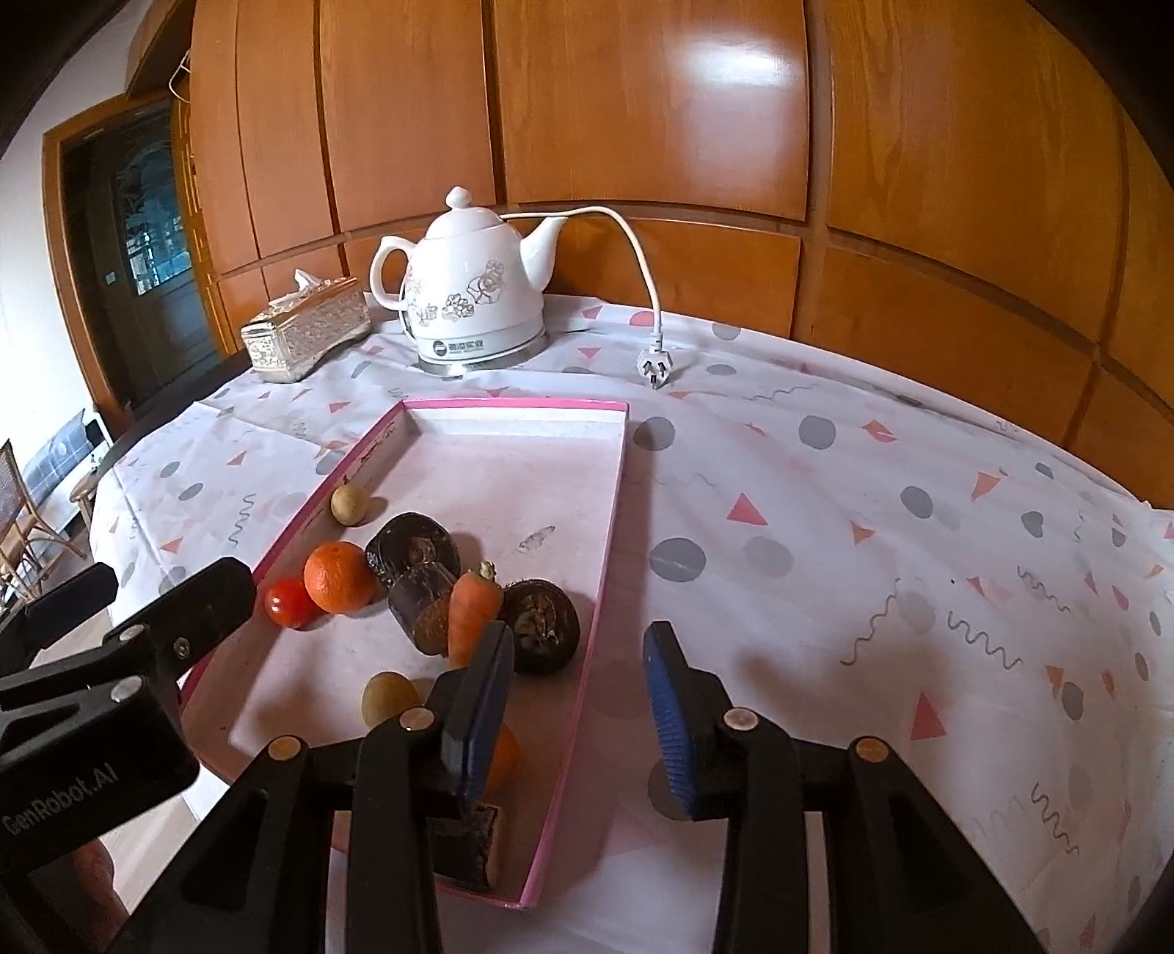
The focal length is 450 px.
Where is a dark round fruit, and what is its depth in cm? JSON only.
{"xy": [544, 635], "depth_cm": 17.9}
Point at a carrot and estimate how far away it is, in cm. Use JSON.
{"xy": [474, 610], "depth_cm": 16.7}
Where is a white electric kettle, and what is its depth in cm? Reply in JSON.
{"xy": [474, 293], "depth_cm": 38.5}
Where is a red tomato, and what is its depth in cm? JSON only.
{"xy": [290, 602], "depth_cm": 19.6}
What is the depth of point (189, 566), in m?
0.245
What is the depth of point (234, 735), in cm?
15.5
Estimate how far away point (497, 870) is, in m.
0.120
